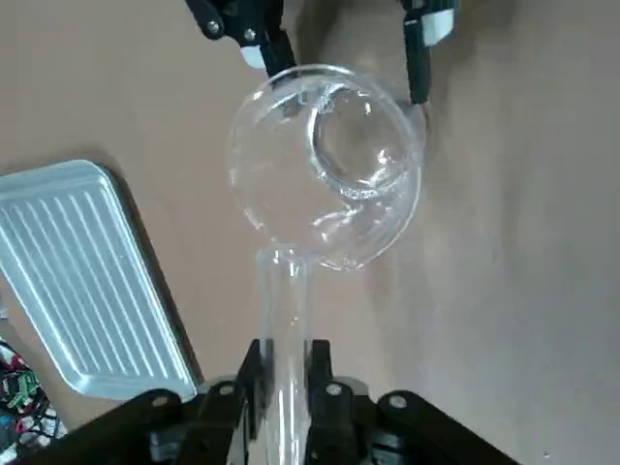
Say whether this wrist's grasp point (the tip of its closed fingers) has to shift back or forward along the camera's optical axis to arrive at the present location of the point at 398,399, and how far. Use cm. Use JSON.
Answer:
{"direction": "back", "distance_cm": 5.4}

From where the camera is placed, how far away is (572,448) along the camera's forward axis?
0.885 feet

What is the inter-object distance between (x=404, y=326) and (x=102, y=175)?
0.870ft

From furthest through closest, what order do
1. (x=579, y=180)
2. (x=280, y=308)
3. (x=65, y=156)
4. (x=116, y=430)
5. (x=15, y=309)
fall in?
(x=15, y=309)
(x=65, y=156)
(x=579, y=180)
(x=280, y=308)
(x=116, y=430)

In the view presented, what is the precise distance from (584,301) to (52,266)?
0.449m

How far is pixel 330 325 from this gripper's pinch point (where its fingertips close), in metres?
0.142

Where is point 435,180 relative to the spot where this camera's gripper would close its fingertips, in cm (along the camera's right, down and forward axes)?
(8.3, -8.5, 7.0)

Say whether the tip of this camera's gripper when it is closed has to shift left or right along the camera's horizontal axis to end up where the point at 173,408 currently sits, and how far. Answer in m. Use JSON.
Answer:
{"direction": "left", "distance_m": 0.031}

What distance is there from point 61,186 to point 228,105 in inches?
7.14

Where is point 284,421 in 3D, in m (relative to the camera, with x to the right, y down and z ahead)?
(-0.010, 0.068, 0.138)

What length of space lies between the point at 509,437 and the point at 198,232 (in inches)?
11.33

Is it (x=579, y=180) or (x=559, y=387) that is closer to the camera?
(x=579, y=180)

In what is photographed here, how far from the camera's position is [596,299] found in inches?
8.80

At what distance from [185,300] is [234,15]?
24.3 cm

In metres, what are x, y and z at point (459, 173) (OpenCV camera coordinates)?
(0.087, -0.038, 0.220)

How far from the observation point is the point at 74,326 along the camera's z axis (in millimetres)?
401

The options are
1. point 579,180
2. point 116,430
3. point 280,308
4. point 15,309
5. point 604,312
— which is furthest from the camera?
point 15,309

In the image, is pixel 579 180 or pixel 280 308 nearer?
pixel 280 308

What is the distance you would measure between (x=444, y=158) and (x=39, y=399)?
587 millimetres

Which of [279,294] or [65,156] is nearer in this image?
[279,294]

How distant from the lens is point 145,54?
0.254 metres

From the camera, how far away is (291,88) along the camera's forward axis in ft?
0.474

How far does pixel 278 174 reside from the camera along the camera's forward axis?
199 mm

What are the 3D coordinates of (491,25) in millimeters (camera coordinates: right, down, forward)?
(90, -107, 187)

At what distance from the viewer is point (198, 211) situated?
0.292 meters

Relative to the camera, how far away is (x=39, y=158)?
32.3cm

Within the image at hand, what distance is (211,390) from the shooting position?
0.352 ft
